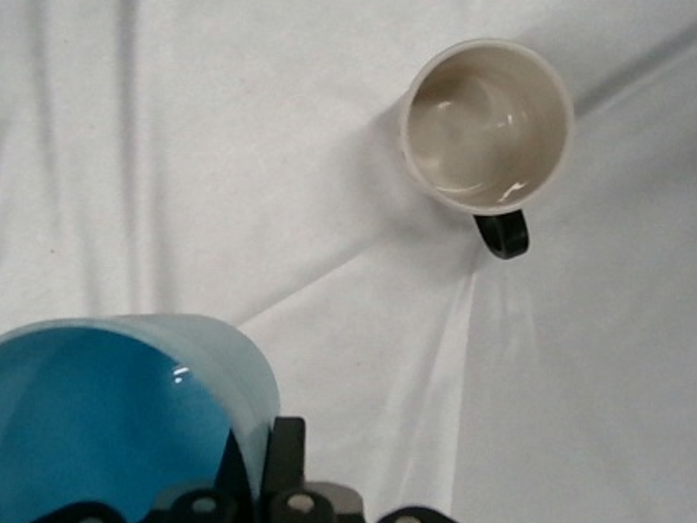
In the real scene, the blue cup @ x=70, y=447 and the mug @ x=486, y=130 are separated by 34 centimeters, point to point.
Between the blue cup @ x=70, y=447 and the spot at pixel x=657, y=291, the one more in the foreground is the blue cup @ x=70, y=447.
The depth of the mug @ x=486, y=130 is 44 centimeters.
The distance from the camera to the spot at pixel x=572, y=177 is 45 centimeters.
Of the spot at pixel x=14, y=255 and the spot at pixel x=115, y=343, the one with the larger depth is the spot at pixel x=14, y=255.
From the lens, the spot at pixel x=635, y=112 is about 44 centimeters away.
